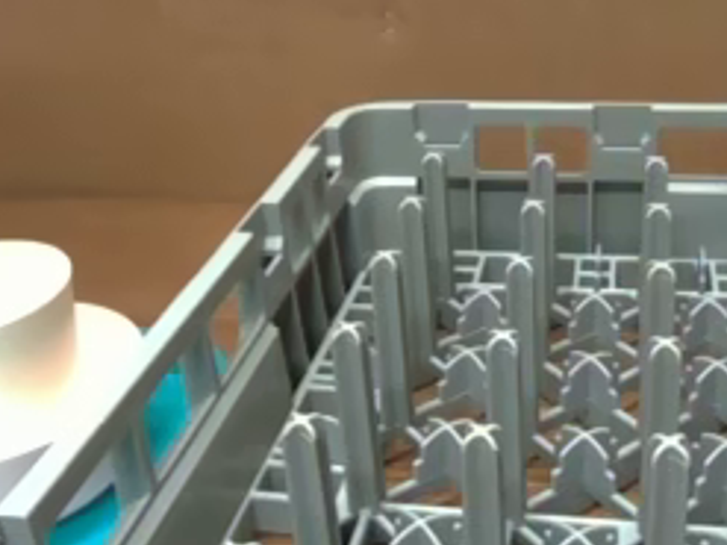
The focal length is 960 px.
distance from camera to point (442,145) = 49.7 cm
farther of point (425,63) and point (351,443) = point (425,63)
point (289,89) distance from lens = 64.0 cm
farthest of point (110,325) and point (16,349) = point (110,325)
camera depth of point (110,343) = 43.2 cm
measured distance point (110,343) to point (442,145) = 19.1 cm
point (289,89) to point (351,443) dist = 34.8 cm
